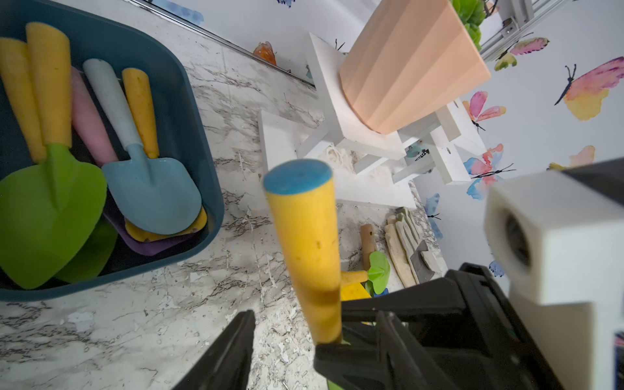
**If the photo were rotated 90 degrees clockwise, which would be further right: the shovel at pixel 154,191 or the yellow handle at pixel 55,73?
Options: the yellow handle | the shovel**
the yellow handle

**If a pointer landed on the shovel at pixel 154,191 when it was meant for the yellow handle at pixel 55,73, which direction would correct it, right or left?
Options: right | left**
left

**If the image were mirrored left-to-right, which side would the yellow handle at pixel 55,73 be on relative to the shovel at pixel 154,191, right or left?
Options: right | left**
right

**To crop the yellow handle at pixel 55,73 out of the photo while keeping the shovel at pixel 154,191, which edge should you trim from: top or bottom?
Options: top | bottom**
top

